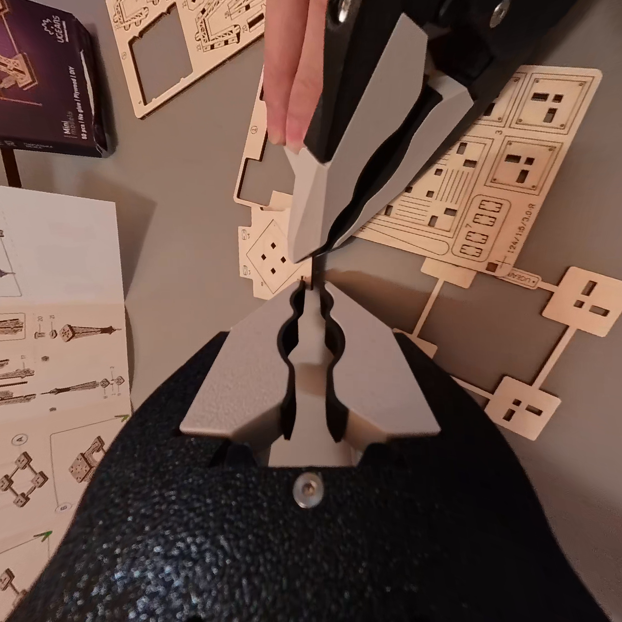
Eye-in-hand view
How much farther off is the spot at x=6, y=21 than the spot at x=524, y=401 (cm)? around 3.9 cm
distance camera the spot at x=138, y=153
(in cm) around 20.1 cm
Say the depth of the spot at x=5, y=498. (in cm) around 18.8 cm
What distance separates the spot at x=6, y=21 from the spot at x=138, y=153 (cm)? around 10.2 cm
distance from the spot at x=554, y=414 to the spot at x=12, y=589 (cm)? around 37.1 cm
What's the additional depth of the spot at x=12, y=589 compared with the spot at x=340, y=390 (cm)? around 11.3 cm
How far does the spot at x=554, y=414 lie from the point of view of this shot (cm)? around 13.0 cm
Roughly how far is the spot at x=340, y=390 from the spot at x=5, y=498 in the actual scene (cm)? around 27.9 cm
